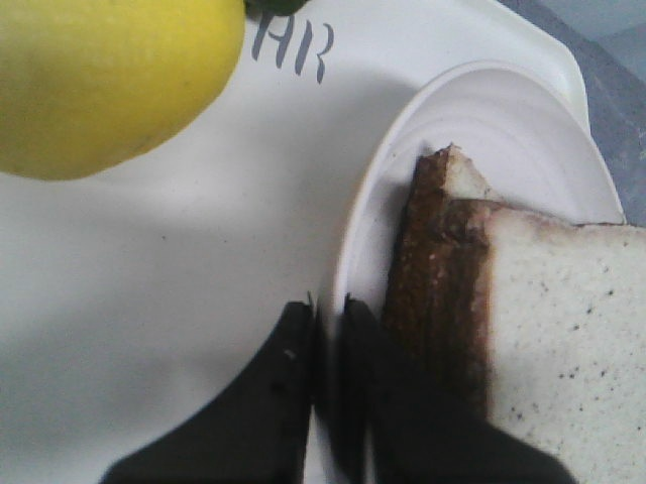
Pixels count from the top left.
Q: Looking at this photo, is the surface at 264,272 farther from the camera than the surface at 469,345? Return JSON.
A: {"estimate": true}
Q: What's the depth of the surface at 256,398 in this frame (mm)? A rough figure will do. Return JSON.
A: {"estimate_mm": 74}
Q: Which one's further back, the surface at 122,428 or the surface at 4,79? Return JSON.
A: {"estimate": "surface at 122,428"}
